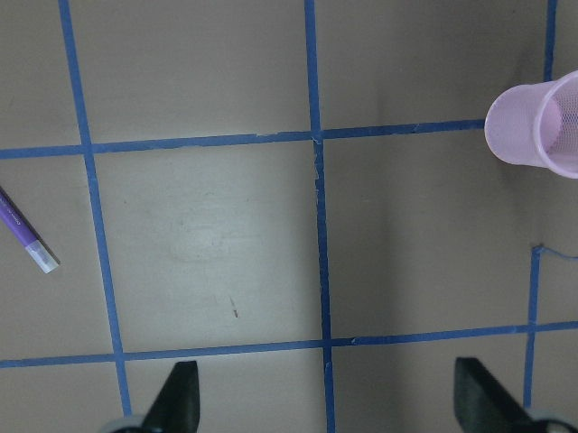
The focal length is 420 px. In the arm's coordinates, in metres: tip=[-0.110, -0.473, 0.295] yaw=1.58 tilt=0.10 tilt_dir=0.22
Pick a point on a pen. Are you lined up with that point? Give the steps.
Pen: at (11, 216)
Going straight down, the gripper lands at: (297, 215)
Error right in the image ≈ -0.305 m
Error up in the image ≈ 0.003 m
Image right, in the arm's axes = (cos(yaw), sin(yaw)) = (cos(1.58), sin(1.58)) = (-0.009, 1.000)
Image up, in the arm's axes = (-sin(yaw), cos(yaw)) = (-1.000, -0.009)
Move = error right × image right + error up × image up = -0.305 × (-0.009, 1.000) + 0.003 × (-1.000, -0.009) = (0.000, -0.305) m
Goal = tip + move = (-0.110, -0.473) + (0.000, -0.305) = (-0.110, -0.778) m
Distance to move = √(0.000² + (-0.305)²) = 0.305 m
Lined up (within 0.02 m)? 0.305 ≥ 0.02, so no
